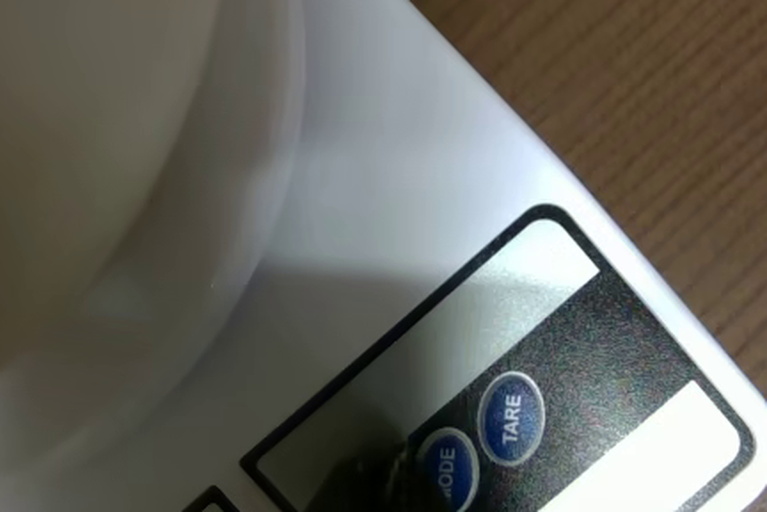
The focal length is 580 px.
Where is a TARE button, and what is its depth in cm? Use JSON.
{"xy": [512, 408], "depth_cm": 9.4}
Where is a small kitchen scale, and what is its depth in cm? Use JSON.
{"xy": [460, 324], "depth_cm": 9.4}
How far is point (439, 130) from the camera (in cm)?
9.5
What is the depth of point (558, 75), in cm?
11.7
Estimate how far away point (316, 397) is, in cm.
9.5
